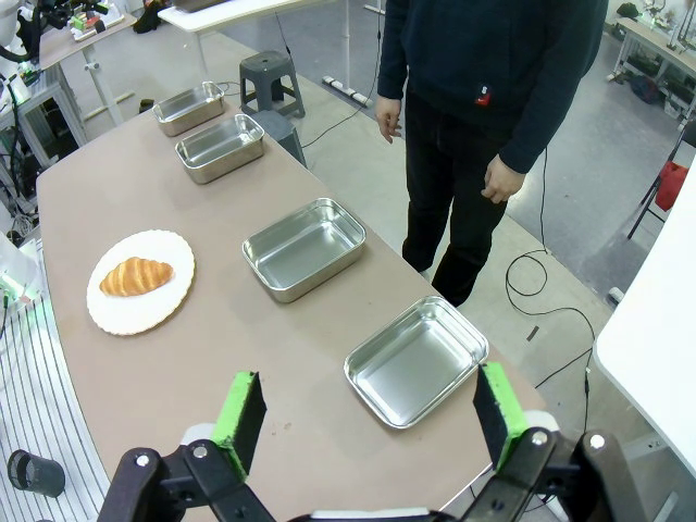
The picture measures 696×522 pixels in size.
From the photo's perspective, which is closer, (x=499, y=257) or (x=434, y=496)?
(x=434, y=496)

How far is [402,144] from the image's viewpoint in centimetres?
228.4

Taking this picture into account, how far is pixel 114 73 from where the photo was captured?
308.2 cm

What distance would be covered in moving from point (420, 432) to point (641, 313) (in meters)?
0.48

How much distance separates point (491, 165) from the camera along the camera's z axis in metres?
0.86

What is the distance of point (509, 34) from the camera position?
1.928 feet

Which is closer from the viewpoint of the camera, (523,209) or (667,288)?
(667,288)

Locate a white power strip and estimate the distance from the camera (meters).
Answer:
(350, 89), 2.554 meters

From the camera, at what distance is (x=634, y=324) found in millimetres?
586

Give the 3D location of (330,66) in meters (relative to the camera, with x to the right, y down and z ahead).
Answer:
(-0.151, -1.619, 2.883)

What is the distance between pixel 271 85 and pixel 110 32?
1.08 m

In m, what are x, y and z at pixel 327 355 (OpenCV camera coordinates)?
(-0.031, 0.128, 0.573)

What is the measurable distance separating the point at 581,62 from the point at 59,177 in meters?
1.25

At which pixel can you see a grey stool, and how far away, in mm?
(266,76), 2091 mm

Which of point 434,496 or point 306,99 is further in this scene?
point 306,99

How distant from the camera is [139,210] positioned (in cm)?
75.8

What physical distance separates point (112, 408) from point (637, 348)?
0.89 meters

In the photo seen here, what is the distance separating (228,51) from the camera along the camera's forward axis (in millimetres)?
3123

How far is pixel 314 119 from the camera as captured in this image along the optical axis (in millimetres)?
2447
